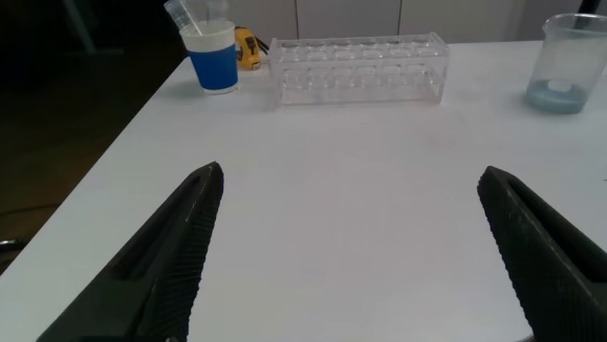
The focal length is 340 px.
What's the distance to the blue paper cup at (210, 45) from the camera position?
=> Approx. 473 mm
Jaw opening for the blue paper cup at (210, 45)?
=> Approx. 64 mm
